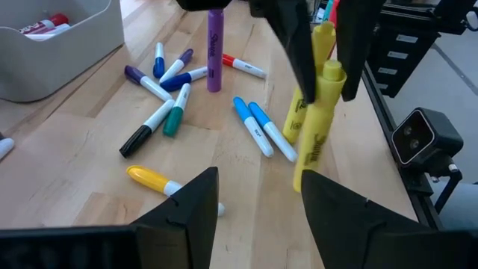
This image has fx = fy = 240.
Input: Right or left: which way to slide the gripper toward the yellow cap at (161, 181)?
Output: Left.
Input: how far ahead of the gripper tips is the yellow cap at (161, 181) along its axis
[centimetres]
Output: 7.4 centimeters.
Input: How much higher or lower than the tool line is the yellow cap at (161, 181), as seen by the wrist camera (centimetres)?
Output: Down 4.5 centimeters.
